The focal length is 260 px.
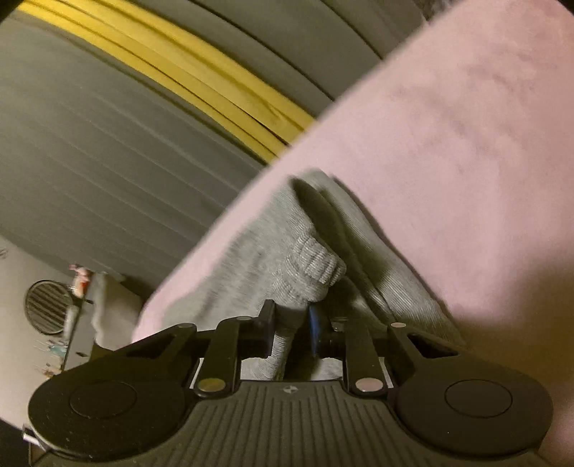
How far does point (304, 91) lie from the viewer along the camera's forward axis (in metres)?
0.98

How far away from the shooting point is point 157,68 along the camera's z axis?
813 millimetres

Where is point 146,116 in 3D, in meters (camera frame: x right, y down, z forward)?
(-0.614, -0.534, 0.956)

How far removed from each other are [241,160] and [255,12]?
669 millimetres

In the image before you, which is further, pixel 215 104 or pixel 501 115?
pixel 215 104

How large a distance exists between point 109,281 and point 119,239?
284 mm

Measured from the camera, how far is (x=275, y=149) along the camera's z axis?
3.657 feet

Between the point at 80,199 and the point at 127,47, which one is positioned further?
the point at 80,199

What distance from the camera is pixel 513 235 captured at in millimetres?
145

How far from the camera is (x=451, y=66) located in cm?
25.9

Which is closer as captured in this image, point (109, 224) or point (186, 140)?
point (186, 140)

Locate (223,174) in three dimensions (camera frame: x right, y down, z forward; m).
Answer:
(-0.302, -0.305, 1.199)

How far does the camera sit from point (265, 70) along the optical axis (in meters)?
0.91

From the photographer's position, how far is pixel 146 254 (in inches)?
58.34

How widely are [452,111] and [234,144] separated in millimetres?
1011

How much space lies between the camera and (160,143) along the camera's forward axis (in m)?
1.05

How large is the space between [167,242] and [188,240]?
5.32 inches

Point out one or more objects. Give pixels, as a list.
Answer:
- ribbed waistband (309, 266)
